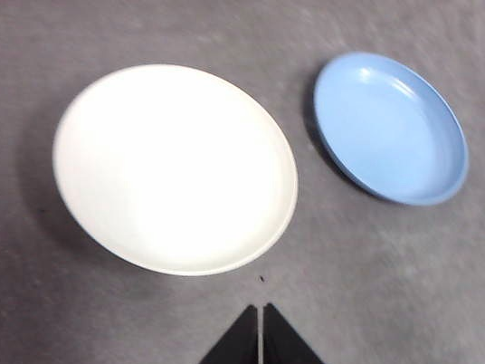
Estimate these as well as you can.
Grasp planning: width of the white plate at (173, 169)?
The breadth of the white plate at (173, 169) is about 202 millimetres.

the depth at the white plate at (173, 169)?
The white plate at (173, 169) sits 367 millimetres from the camera.

